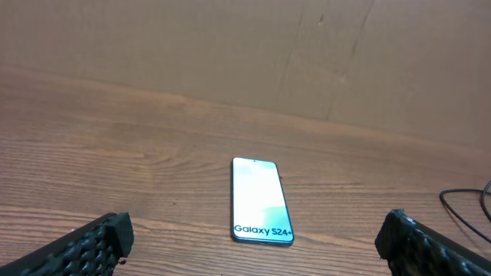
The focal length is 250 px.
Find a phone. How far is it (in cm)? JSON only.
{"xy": [261, 222], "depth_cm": 30.7}
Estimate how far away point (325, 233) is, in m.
0.323
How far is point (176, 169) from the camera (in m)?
0.367
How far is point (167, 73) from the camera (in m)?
0.571
